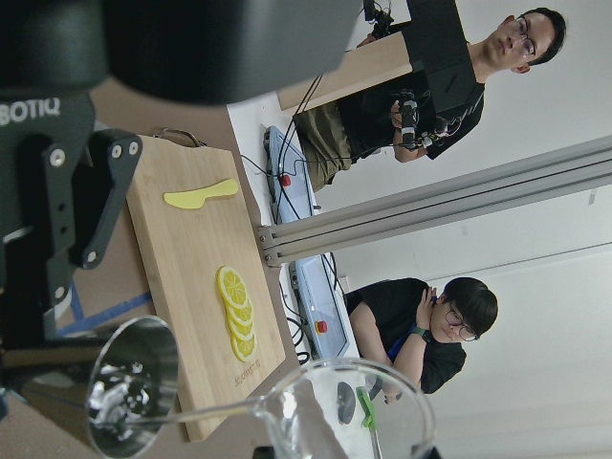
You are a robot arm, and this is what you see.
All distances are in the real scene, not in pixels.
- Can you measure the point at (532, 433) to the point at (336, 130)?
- 2108 millimetres
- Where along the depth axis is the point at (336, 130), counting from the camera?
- 1648 millimetres
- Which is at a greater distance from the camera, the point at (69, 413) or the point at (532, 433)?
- The point at (532, 433)
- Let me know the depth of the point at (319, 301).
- 1135 millimetres
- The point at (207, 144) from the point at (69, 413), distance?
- 512 millimetres
